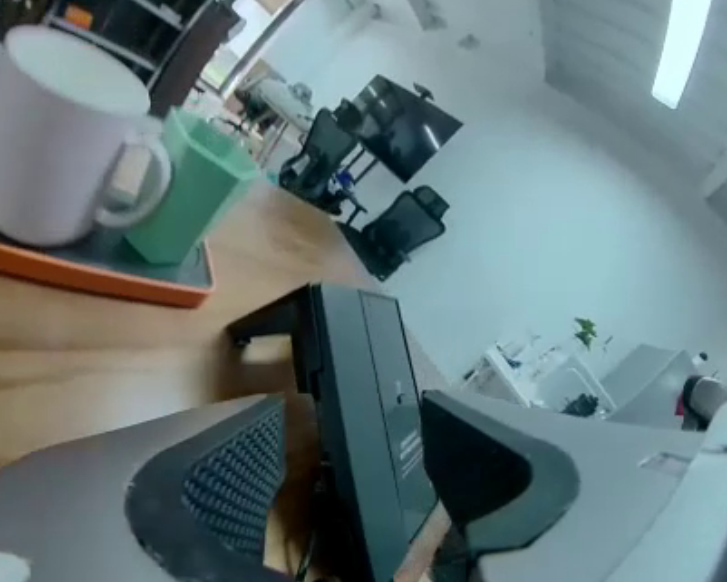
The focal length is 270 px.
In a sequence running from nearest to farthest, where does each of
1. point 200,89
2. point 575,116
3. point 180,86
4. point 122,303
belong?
point 122,303, point 180,86, point 575,116, point 200,89

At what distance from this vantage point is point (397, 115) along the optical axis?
205.3cm

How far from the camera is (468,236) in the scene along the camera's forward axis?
1956 millimetres

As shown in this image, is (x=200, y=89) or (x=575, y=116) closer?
(x=575, y=116)

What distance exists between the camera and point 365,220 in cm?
235.1

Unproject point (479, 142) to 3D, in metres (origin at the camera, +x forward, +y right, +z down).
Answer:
(1.974, 0.982, -1.194)

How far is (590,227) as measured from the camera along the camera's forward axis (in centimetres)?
155.2

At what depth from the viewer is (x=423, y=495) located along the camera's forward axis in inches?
6.59

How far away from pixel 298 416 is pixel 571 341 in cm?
144.0

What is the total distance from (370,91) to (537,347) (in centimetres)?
251.5

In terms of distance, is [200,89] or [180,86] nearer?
[180,86]

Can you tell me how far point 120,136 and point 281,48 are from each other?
4.111 metres

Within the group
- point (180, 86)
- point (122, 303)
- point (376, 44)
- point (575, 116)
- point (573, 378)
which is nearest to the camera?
point (122, 303)

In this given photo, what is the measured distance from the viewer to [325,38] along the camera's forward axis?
276.1 cm

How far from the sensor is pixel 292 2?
7.410 feet

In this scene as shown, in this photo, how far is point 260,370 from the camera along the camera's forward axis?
189mm

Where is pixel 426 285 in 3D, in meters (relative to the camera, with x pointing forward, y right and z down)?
(2.070, 0.482, -0.036)

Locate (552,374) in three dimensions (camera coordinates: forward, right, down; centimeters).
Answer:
(93.6, 71.0, 33.0)

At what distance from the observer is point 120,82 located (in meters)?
0.075

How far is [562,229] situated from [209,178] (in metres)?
2.125

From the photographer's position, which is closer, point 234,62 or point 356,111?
point 356,111

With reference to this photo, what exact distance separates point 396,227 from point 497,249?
762mm

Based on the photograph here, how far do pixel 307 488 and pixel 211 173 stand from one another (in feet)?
0.639
